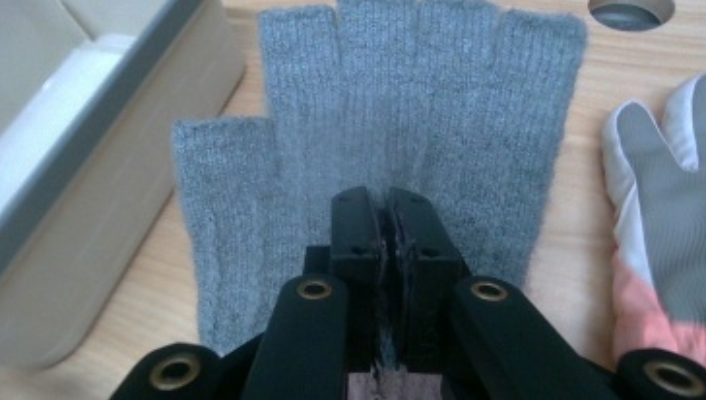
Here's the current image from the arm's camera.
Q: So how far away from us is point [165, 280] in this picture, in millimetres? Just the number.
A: 239
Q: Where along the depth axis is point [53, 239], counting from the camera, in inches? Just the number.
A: 7.5
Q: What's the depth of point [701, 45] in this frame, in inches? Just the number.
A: 10.4
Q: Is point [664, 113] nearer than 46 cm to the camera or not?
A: Yes
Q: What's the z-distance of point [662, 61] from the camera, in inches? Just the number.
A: 10.4
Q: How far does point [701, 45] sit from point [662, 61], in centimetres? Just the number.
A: 2.5
